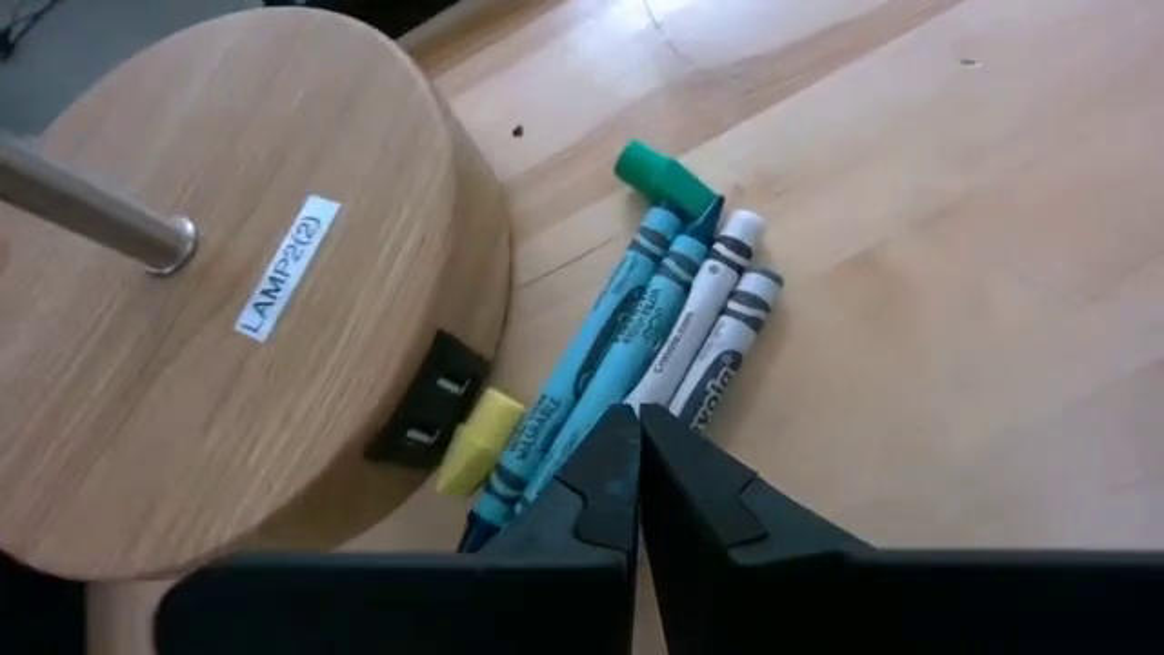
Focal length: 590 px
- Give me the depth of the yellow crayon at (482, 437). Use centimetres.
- 12.2 centimetres
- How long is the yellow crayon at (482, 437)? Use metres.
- 0.024 metres
